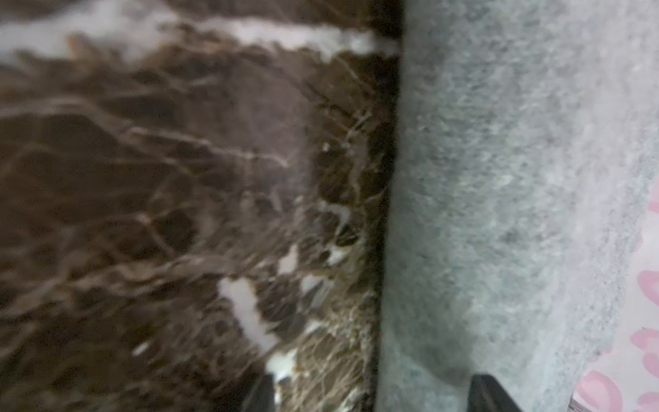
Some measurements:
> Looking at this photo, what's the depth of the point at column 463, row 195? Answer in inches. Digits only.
3.3
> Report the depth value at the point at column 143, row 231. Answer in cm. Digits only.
6.8
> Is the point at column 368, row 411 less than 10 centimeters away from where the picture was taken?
No.
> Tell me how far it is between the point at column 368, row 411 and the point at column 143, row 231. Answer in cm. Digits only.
10.5
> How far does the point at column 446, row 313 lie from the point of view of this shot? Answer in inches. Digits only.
3.8
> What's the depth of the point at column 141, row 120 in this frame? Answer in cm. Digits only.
6.3
